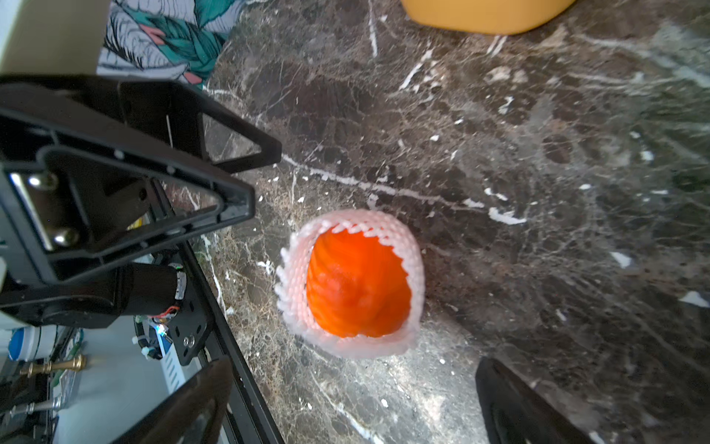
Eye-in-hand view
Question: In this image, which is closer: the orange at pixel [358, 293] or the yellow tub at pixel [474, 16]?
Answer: the orange

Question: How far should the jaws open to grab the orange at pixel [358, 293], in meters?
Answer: 0.060 m

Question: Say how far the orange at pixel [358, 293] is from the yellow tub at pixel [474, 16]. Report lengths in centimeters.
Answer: 19.7 cm

